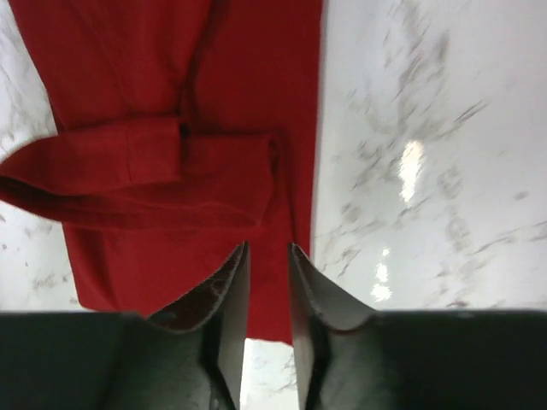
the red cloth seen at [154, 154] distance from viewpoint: 198 millimetres
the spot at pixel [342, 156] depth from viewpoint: 212 millimetres
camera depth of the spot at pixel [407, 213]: 213 millimetres
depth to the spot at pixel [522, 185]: 190 millimetres
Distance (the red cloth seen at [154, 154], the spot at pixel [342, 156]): 115 millimetres
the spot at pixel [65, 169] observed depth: 218 millimetres
